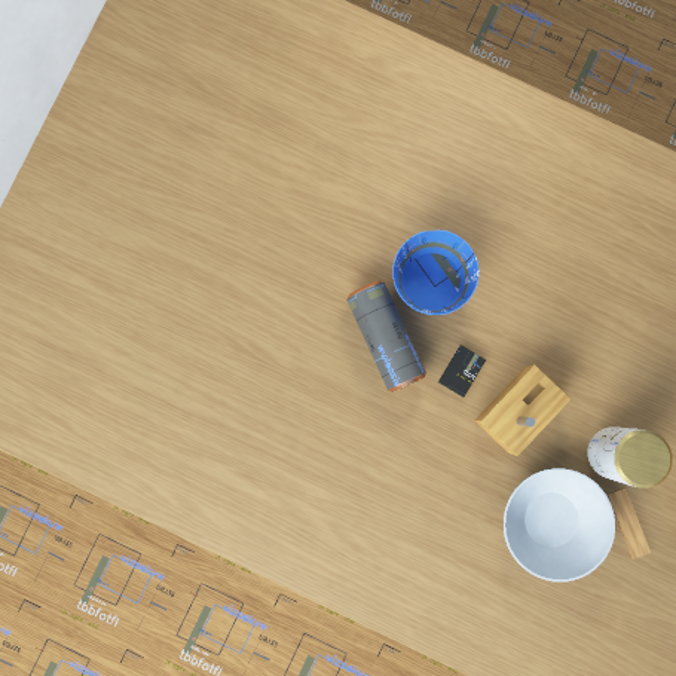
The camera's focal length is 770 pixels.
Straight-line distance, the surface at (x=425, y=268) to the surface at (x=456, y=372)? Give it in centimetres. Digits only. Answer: 14.2
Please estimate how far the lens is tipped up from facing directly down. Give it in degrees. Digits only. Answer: 6
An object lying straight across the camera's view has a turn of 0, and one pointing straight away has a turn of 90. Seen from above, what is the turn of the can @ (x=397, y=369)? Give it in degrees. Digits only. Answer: 66
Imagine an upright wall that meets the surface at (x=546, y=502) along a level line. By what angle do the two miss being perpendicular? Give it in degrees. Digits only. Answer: 1
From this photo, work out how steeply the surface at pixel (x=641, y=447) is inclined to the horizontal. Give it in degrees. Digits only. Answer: 0
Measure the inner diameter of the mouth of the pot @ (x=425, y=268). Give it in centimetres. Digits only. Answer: 10.2
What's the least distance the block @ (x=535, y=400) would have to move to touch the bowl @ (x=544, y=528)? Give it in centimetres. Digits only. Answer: 3.2
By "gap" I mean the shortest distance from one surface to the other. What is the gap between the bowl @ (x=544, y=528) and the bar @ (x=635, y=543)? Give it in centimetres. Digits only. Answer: 3.1
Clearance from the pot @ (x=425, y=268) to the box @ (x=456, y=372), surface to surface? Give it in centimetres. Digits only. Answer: 5.0
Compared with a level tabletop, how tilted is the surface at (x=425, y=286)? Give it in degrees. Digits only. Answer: 0
